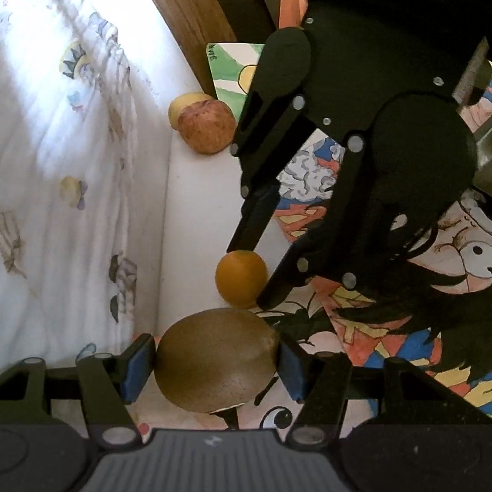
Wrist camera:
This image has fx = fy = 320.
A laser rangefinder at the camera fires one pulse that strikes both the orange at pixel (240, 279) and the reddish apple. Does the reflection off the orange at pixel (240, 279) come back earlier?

Yes.

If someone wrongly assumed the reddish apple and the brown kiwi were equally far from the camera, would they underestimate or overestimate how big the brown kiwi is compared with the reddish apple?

Overestimate.

